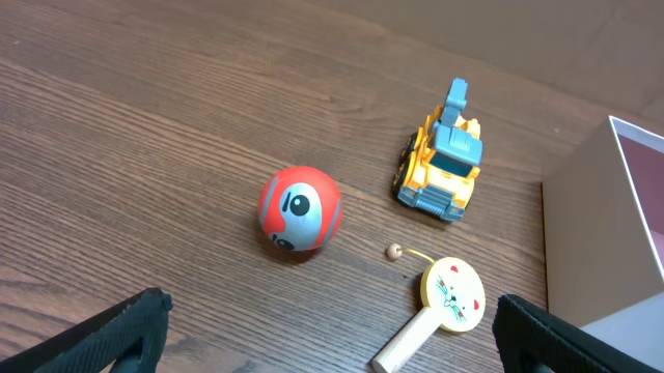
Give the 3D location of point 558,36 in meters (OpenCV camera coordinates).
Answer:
(0.339, -0.227, 0.502)

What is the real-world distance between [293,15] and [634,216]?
1.568 ft

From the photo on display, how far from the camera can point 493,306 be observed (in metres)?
0.255

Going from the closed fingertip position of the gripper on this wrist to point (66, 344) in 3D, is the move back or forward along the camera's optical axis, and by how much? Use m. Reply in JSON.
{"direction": "back", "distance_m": 0.033}

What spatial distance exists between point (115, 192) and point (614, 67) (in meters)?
0.676

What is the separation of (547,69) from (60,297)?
660 millimetres

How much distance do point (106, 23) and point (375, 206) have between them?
1.228ft

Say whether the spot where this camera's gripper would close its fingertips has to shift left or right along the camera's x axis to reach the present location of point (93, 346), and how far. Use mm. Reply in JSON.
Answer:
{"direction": "left", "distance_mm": 47}

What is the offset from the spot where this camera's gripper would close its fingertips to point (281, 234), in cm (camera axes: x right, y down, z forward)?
(-3.2, -0.4, 11.8)

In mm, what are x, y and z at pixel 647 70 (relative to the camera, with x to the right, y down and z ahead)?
(475, -176, 505)

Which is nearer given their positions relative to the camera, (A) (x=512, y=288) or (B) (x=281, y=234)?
(B) (x=281, y=234)

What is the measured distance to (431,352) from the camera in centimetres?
22.1

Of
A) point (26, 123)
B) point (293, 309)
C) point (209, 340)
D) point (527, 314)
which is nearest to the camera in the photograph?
point (527, 314)

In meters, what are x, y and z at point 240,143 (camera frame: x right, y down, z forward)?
(-0.085, -0.040, 0.306)

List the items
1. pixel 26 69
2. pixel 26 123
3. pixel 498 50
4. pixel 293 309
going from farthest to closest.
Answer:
pixel 498 50 → pixel 26 69 → pixel 26 123 → pixel 293 309

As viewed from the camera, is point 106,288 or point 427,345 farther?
point 427,345

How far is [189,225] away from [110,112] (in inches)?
5.61

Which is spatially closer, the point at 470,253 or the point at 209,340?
the point at 209,340

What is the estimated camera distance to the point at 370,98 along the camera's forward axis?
15.85 inches

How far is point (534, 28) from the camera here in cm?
50.2

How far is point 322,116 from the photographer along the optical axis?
35.9 centimetres

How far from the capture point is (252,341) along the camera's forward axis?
0.661 feet

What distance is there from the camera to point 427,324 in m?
0.217

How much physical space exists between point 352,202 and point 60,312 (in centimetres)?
20.7

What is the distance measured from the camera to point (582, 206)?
0.277 m

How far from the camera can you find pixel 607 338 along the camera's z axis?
216 millimetres

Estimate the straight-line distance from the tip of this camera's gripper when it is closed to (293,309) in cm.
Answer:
13.5
